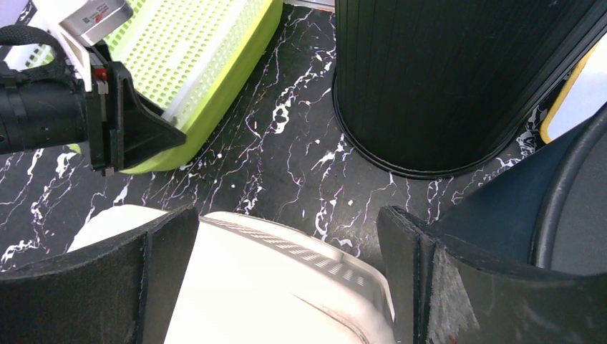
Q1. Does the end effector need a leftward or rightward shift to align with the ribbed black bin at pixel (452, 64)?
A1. right

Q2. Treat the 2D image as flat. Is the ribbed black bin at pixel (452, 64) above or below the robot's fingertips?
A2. Above

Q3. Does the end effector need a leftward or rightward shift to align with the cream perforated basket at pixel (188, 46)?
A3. left

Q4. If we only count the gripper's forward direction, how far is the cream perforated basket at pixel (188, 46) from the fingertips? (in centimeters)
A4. 35.8

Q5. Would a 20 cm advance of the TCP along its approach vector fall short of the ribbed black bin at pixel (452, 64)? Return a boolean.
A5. False

